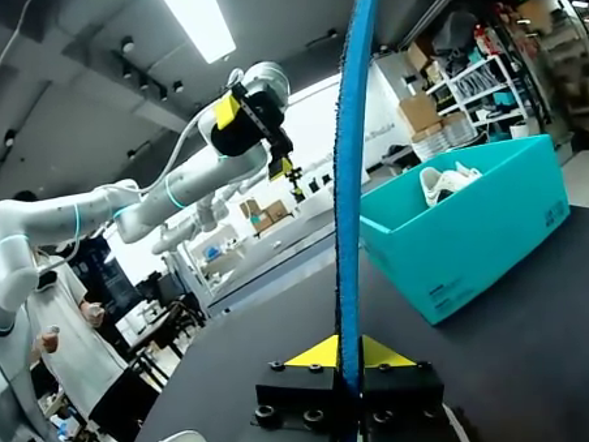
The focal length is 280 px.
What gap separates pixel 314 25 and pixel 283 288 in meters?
4.478

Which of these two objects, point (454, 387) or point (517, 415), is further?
point (454, 387)

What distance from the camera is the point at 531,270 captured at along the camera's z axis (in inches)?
9.73

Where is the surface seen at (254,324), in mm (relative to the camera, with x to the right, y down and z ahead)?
(-113, 266, 682)

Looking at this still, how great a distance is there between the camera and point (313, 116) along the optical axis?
4481 millimetres

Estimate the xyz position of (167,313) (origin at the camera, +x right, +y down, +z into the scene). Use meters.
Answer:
(-1.041, 0.697, 1.927)

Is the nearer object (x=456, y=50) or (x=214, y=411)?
(x=214, y=411)

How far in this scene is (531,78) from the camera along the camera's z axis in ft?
5.693

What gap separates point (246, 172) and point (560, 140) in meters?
3.115

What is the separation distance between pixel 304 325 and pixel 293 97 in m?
4.618

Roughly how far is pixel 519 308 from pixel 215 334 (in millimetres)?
797

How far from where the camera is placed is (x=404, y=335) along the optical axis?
1.023 feet

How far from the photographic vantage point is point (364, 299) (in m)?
0.473

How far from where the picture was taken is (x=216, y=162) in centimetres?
58.6

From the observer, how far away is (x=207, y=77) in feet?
12.599

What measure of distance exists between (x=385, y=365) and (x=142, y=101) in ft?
12.116

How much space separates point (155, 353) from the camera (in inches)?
169.94

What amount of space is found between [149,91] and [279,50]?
91.75 inches

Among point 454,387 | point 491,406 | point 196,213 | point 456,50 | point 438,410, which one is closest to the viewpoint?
point 438,410

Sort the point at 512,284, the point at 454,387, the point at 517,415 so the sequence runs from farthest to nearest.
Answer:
the point at 512,284
the point at 454,387
the point at 517,415

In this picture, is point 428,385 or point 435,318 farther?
point 435,318

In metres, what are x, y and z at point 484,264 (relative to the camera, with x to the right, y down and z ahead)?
(0.231, 0.052, 0.276)

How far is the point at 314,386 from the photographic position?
7.1cm
